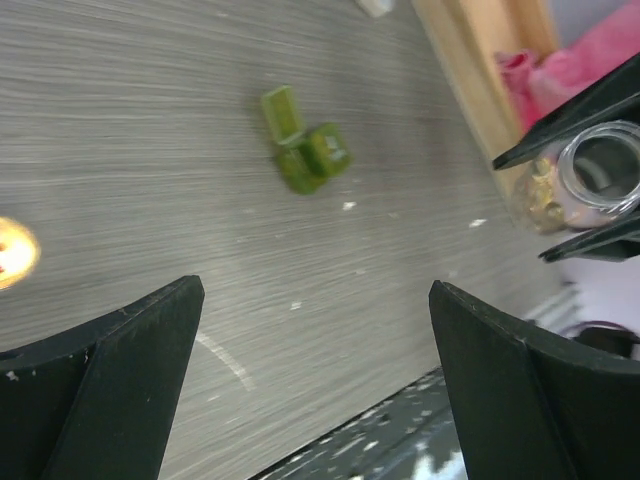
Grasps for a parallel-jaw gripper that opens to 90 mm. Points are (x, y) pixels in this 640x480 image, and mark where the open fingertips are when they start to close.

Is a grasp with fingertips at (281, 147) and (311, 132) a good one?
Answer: No

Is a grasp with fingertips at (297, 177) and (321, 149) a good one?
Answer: No

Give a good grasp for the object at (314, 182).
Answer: [[261, 163], [327, 119]]

